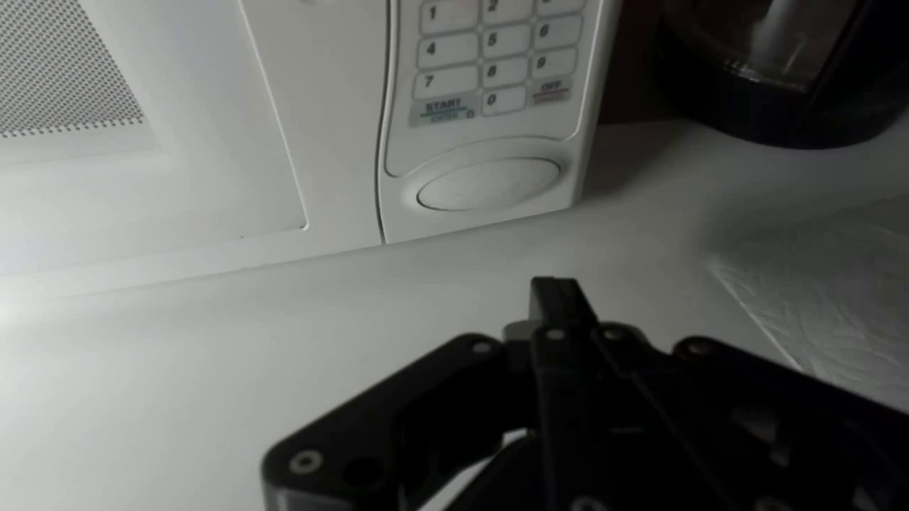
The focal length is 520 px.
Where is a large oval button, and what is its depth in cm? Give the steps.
Location: (491, 185)
Edge pixels: (418, 195), (557, 175)
Apparent size = √((557 − 418)² + (195 − 175)²) = 140 px
Real size ≈ 6.3 cm
Depth = focal length × real size ÷ apparent size = 520 × 6.3 ÷ 140 = 23.4 cm
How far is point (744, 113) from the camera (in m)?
0.296
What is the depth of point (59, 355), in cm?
23.5
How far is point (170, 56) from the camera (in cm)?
15.9
